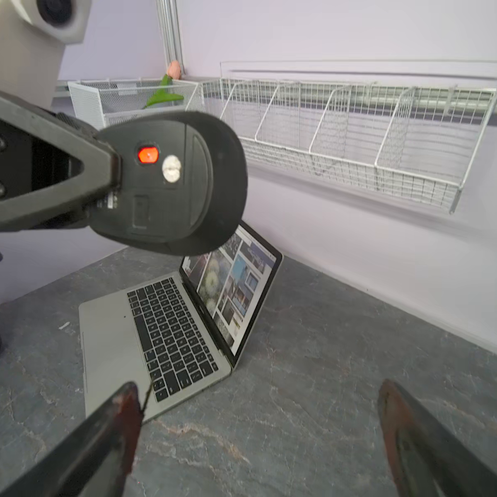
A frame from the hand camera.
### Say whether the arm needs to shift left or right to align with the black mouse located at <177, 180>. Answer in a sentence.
With respect to the fingers, the black mouse located at <177, 180> is located on the left.

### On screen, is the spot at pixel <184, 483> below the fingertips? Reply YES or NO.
YES.

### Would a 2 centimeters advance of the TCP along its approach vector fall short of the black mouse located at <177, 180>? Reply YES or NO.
YES

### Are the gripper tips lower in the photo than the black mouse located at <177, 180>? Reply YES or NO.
YES.

